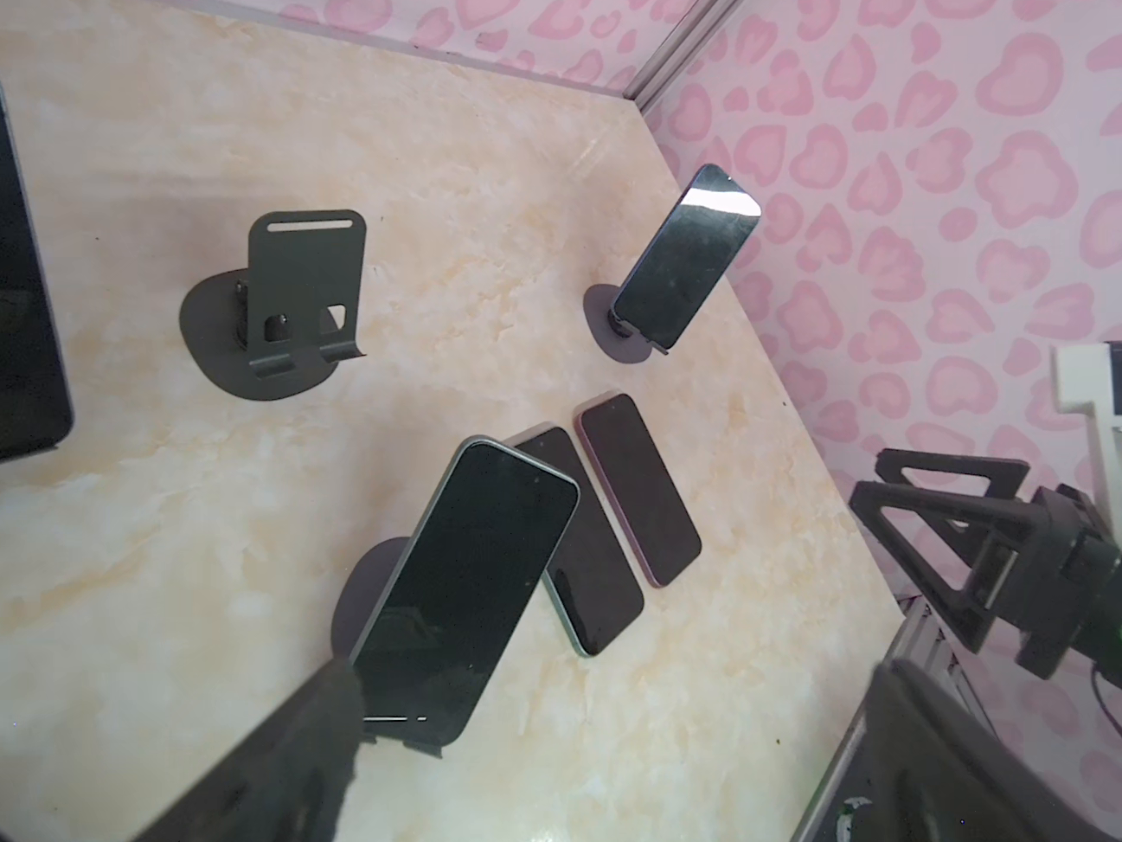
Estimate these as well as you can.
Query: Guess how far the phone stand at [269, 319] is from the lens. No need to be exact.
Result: 12 inches, roughly.
